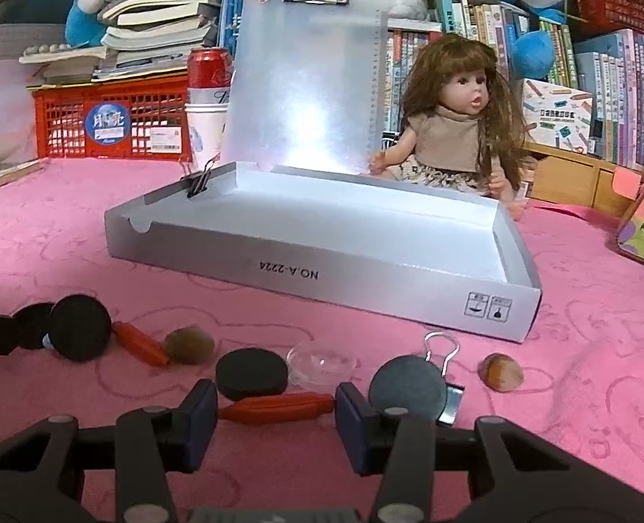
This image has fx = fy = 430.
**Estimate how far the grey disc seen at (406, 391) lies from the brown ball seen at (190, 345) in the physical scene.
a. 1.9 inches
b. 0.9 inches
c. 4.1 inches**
c. 4.1 inches

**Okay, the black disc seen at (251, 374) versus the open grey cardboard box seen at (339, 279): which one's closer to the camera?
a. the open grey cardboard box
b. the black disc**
b. the black disc

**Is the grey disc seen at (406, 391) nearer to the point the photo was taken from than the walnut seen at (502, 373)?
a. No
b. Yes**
b. Yes

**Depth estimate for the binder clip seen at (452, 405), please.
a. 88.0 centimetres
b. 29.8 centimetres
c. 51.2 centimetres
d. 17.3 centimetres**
d. 17.3 centimetres

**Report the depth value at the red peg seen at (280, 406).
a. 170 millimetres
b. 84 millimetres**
a. 170 millimetres

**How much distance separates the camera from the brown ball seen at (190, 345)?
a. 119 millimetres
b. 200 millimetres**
b. 200 millimetres

